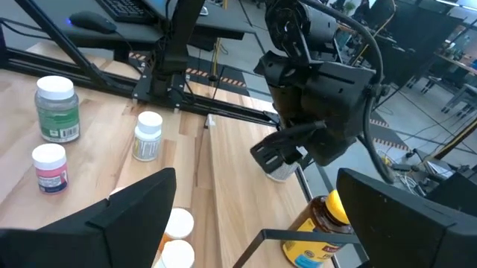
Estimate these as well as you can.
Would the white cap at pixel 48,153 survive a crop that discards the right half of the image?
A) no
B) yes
B

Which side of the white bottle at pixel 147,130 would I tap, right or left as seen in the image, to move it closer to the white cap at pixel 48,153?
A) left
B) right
B

